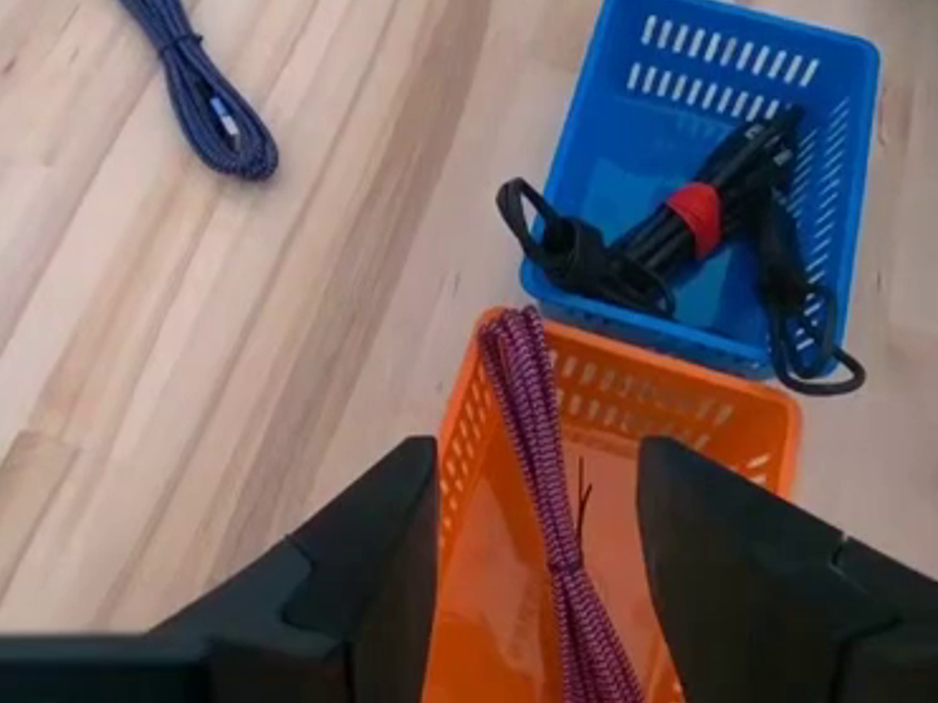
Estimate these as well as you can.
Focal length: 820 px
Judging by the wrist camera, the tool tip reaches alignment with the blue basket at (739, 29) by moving up.
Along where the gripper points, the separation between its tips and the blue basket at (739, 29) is 0.27 meters.
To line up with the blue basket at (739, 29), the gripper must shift right.
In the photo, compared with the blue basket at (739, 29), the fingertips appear lower.
